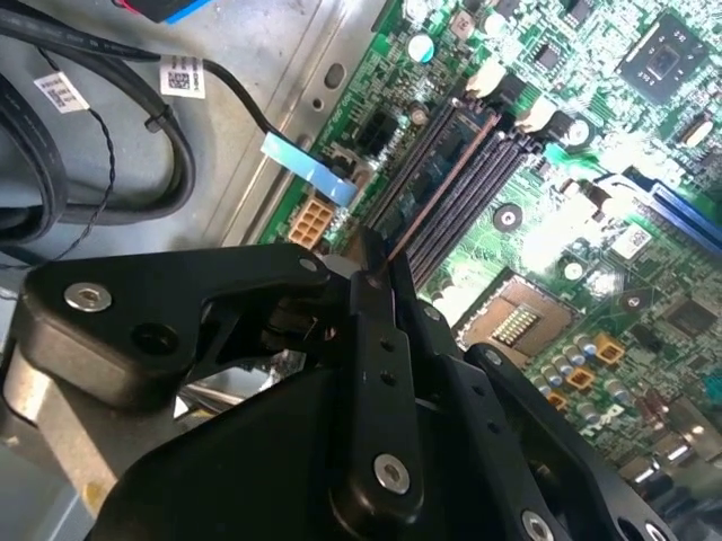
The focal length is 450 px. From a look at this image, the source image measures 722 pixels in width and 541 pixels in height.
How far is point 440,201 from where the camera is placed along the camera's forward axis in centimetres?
16.8

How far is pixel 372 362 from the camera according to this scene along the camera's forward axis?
0.086 meters

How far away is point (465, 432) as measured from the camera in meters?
0.078

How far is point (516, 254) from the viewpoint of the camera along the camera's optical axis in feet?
0.608

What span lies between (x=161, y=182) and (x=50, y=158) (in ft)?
0.137

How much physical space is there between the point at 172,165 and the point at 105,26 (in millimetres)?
52

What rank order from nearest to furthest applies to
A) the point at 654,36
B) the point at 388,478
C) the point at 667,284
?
the point at 388,478
the point at 654,36
the point at 667,284

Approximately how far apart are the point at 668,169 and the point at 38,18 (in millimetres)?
219

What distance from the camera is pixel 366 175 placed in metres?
0.163

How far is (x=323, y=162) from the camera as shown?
162 millimetres

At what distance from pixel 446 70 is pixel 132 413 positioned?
13.8 centimetres

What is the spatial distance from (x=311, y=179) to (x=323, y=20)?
0.191 ft

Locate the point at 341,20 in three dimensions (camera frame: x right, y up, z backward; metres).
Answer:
(-0.007, 0.087, -0.154)

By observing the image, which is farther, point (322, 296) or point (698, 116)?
point (698, 116)

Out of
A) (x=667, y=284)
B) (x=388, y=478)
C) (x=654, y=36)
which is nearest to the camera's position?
(x=388, y=478)

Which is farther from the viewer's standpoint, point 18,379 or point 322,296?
point 322,296

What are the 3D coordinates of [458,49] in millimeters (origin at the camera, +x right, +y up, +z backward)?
(33, 73, -147)

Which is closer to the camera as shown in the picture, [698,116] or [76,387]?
[76,387]

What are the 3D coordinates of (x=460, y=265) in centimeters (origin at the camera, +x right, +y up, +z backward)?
(4.2, 0.2, -18.8)

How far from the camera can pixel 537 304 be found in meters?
0.196

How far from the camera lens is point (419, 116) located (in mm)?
144

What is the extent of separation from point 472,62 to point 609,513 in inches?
5.27

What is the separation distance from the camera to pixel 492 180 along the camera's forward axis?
164 millimetres
